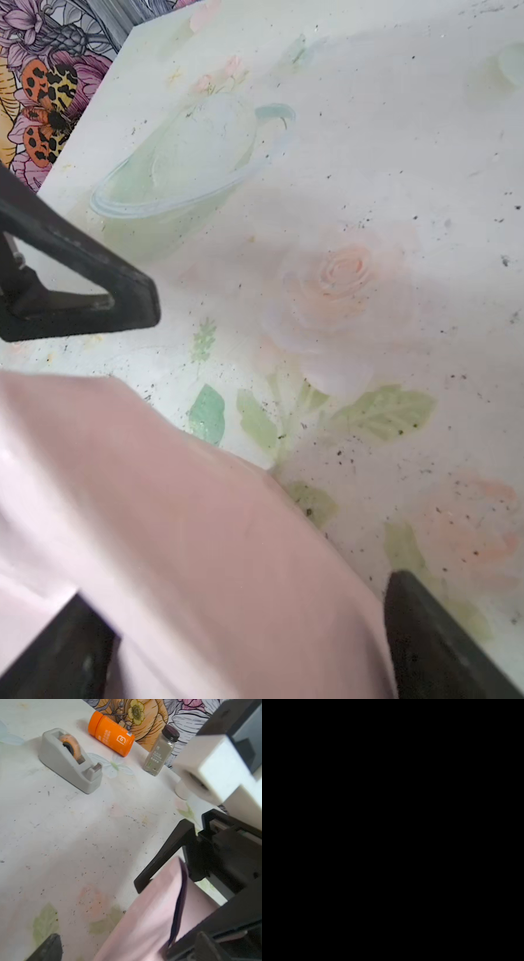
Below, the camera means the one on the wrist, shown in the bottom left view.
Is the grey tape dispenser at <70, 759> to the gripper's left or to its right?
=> Left.
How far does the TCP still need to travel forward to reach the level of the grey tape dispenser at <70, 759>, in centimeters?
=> 29.3 cm.
